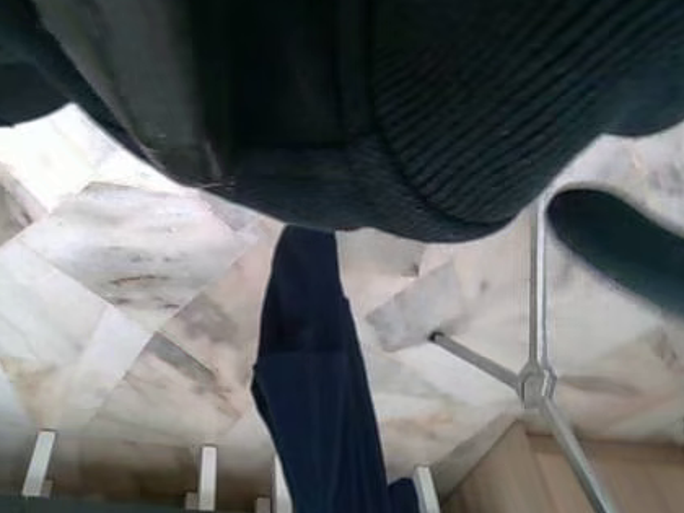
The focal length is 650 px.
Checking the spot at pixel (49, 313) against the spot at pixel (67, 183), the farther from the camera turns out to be the spot at pixel (49, 313).
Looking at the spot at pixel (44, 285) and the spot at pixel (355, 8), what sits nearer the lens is the spot at pixel (355, 8).
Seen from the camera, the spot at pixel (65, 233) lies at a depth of 107.0 cm.
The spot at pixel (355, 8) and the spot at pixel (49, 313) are 123.4 cm apart.
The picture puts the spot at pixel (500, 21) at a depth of 7.1 cm.
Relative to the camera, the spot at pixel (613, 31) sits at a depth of 6.6 cm.
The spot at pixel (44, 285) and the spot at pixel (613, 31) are 120.8 cm apart.
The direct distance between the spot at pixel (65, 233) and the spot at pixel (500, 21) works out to 111.1 cm.
